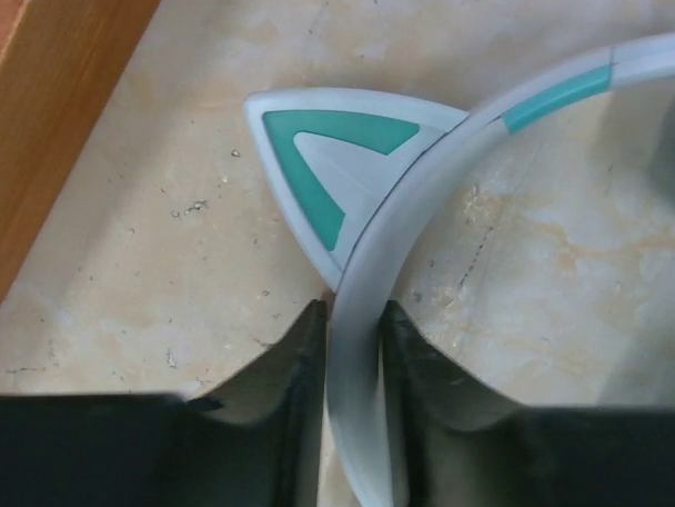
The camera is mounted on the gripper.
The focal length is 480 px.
Q: Please report the distance between the lens and pixel x=160, y=158. Measure in mm. Number only.
A: 141
Q: How far is pixel x=63, y=337 away from the headband at x=364, y=274? Measure in mm. Number only.
A: 107
Q: Determine whether pixel x=548, y=123 is positioned at a distance of less than 210 mm from the camera. (yes/no)
A: yes
Q: Estimate how far from the lens the headband at x=364, y=274 is. Measure in mm. Number only.
A: 116
Q: Pixel x=548, y=123 from pixel x=33, y=210, distance? Measure in mm. Number only.
A: 148
Q: For the log: distance between pixel x=467, y=166 and pixel x=160, y=158? Measure in mm. Number only.
A: 87
Q: Pixel x=372, y=310 and pixel x=78, y=305: which of them is farther from the lens?
A: pixel x=78, y=305
Q: How long would a straight line from pixel x=78, y=305 to pixel x=372, y=310 be? Measure in mm. Number only.
A: 98
